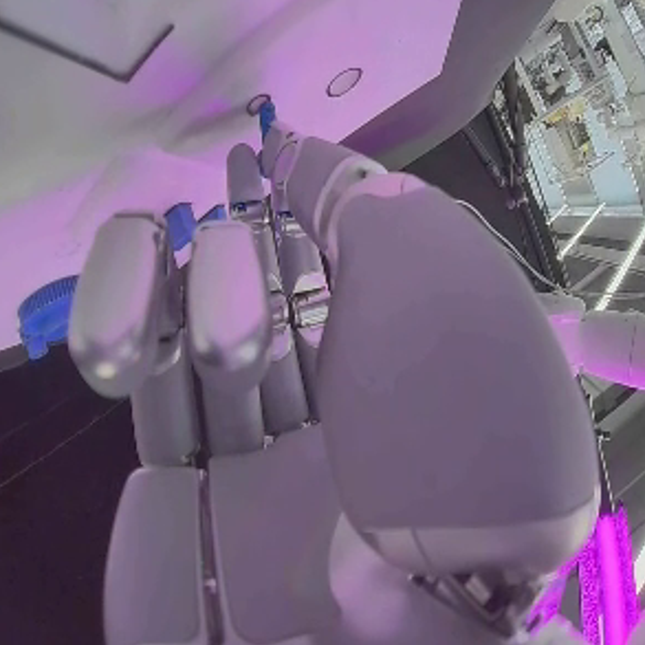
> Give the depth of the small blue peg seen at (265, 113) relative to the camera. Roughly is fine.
5in
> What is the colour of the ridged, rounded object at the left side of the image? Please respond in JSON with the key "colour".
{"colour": "blue"}
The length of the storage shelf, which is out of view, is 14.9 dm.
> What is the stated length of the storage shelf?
The stated length of the storage shelf is 14.9 dm.
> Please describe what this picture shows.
A robotic hand with curled fingers is seen close up in front of a pale surface lit with a purple tint, with several small objects nearby and a brightly lit indoor area in the background.
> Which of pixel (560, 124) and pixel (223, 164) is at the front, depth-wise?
pixel (223, 164)
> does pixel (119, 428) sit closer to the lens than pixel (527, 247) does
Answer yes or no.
no
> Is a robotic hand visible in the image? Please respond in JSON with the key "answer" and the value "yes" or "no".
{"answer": "yes"}
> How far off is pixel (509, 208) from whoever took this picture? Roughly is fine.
23in
